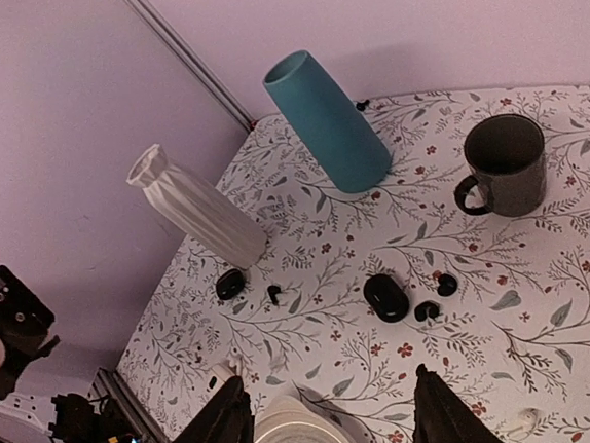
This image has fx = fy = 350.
Operator: Suppose someone at the camera is told the white ribbed vase at pixel <189, 202> is rightward of the teal vase at pixel <333, 131>. Were they told the truth?
Robot: no
Operator: When passing the white ribbed vase at pixel <189, 202> over to the teal vase at pixel <333, 131>, does the object travel leftward in the photo?
Robot: no
Operator: Does a band rising from the image's bottom edge touch the teal vase at pixel <333, 131> before it touches the white ribbed vase at pixel <189, 202>?
Robot: no
